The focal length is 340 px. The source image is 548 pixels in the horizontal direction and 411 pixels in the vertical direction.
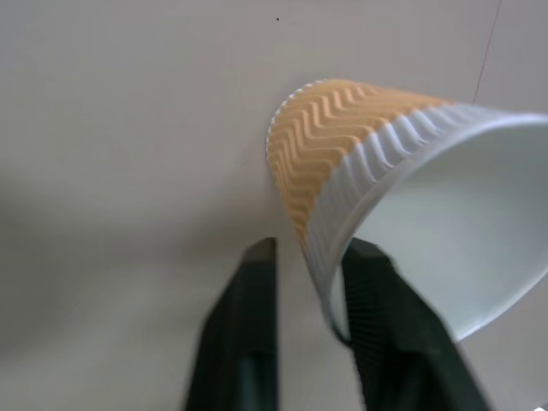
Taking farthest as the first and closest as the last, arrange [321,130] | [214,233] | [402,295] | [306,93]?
[214,233], [306,93], [321,130], [402,295]

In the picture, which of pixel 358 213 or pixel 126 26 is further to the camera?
pixel 126 26

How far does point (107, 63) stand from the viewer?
11.3 cm

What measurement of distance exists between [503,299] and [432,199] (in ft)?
0.118

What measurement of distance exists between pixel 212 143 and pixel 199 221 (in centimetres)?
3.5

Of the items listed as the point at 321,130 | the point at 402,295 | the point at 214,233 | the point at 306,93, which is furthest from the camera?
the point at 214,233

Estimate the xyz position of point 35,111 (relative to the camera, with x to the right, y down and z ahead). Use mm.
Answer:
(-76, -31, 108)

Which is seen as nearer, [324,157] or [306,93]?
[324,157]

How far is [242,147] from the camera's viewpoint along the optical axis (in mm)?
144

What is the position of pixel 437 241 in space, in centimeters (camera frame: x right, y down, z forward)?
(5.6, 1.2, 11.1)

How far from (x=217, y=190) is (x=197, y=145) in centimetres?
2.1

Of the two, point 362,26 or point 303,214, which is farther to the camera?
point 362,26

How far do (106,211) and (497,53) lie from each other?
22.0cm

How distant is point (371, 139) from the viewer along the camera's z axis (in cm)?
7.4

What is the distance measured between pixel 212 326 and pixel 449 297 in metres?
0.082

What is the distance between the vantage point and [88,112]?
0.379 ft

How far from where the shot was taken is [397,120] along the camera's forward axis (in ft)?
0.245

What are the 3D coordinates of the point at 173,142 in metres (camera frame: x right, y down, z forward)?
(-0.038, -0.025, 0.132)

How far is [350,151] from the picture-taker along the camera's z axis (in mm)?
76

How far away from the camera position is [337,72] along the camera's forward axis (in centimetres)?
14.9

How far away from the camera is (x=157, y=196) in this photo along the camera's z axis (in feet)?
0.449

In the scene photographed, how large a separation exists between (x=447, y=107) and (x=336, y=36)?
8.7cm

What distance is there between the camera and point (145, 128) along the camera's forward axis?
0.125 meters
